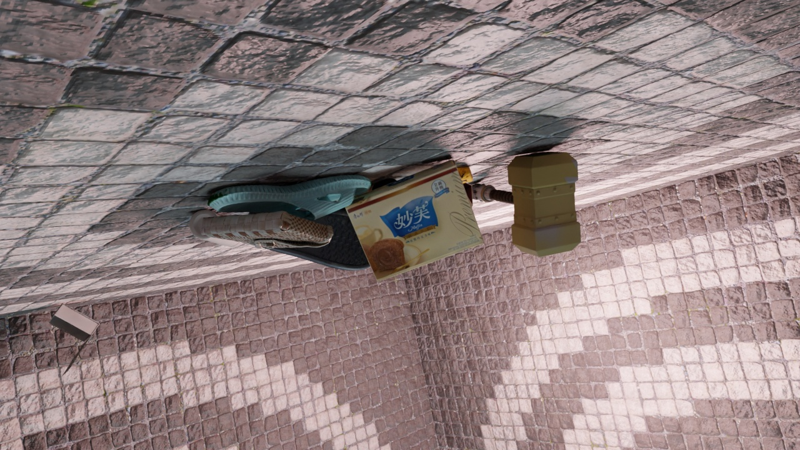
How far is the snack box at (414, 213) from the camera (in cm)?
101.8
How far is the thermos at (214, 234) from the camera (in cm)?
110.6
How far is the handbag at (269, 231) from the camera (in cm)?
91.8
